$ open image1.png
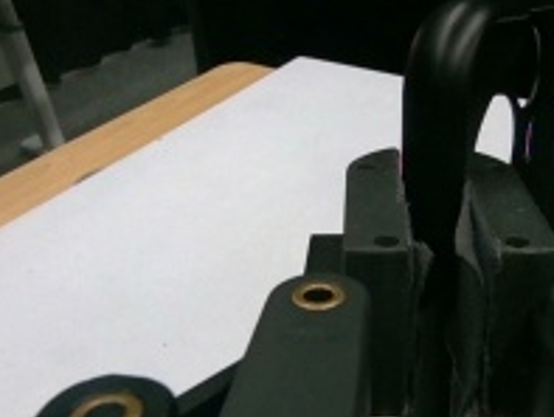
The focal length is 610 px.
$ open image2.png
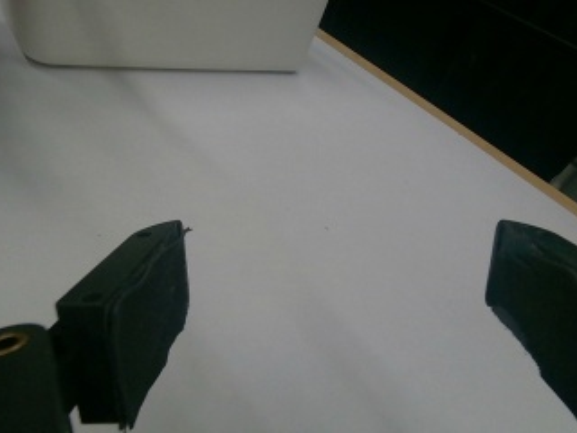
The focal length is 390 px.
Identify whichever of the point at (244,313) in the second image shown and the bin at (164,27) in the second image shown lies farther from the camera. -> That would be the bin at (164,27) in the second image shown.
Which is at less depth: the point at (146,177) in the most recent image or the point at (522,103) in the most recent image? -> The point at (146,177) in the most recent image, I think.
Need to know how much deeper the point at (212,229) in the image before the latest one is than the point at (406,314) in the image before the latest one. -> Just about 32.6 centimeters.
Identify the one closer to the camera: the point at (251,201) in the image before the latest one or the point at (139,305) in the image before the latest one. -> The point at (139,305) in the image before the latest one, I think.
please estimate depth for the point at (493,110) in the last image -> Around 173.8 centimeters.
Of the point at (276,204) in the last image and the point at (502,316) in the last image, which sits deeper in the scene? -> The point at (276,204) in the last image is further away.
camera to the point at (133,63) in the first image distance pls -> It's about 248.3 centimeters away.
